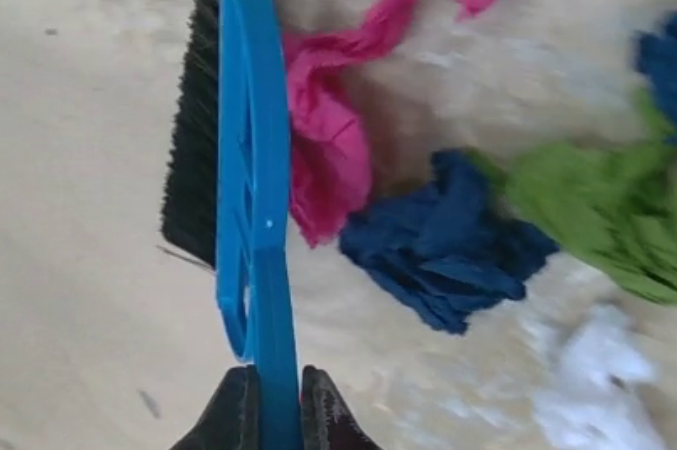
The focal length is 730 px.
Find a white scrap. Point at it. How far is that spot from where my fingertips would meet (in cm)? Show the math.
Where the fingertips would meet: pixel (281, 425), depth ≈ 14.8 cm
White scrap: pixel (590, 415), depth ≈ 20.2 cm
Forward = object depth - fingertip depth = 20.2 - 14.8 = 5.4 cm
Right of the fingertips ≈ 8.5 cm
Down from the fingertips ≈ 0.7 cm
Total distance = √(forward² + right² + down²) = √(5.4² + 8.5² + 0.7²) = 10.1 cm
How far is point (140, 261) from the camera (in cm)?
26.1
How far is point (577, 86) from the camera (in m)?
0.17
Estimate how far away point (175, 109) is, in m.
0.22
